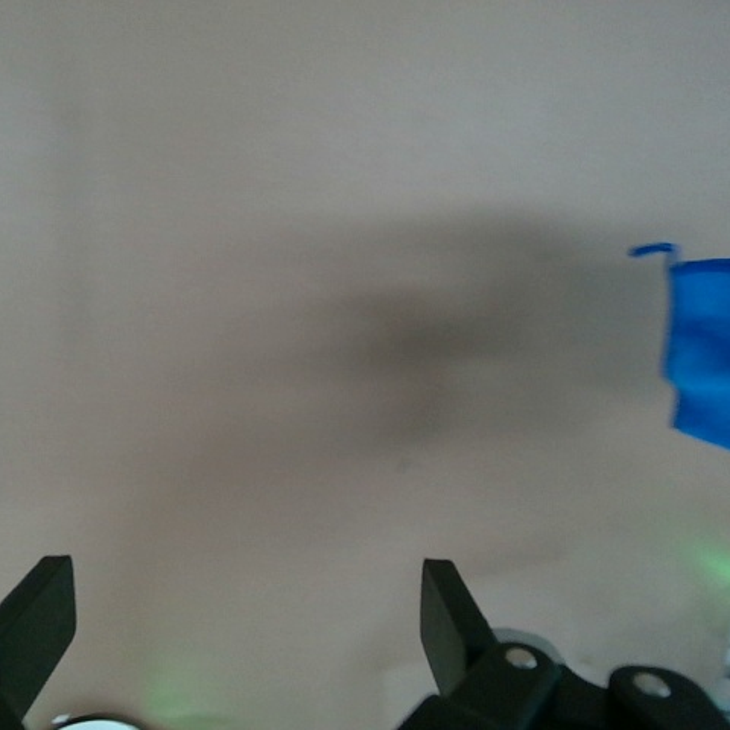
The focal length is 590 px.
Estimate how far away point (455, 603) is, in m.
0.13
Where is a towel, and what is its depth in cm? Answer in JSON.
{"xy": [718, 353], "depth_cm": 43.6}
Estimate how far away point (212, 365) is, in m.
0.58
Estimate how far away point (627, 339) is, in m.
0.70
